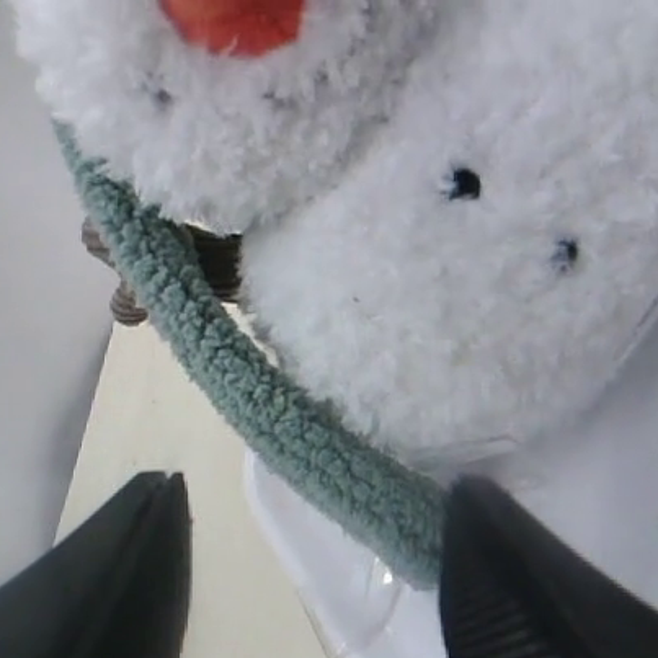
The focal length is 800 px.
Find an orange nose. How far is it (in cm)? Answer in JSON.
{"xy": [244, 28], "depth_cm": 15.7}
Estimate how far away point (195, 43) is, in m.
0.161
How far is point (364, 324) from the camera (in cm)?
19.3
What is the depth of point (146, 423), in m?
0.396
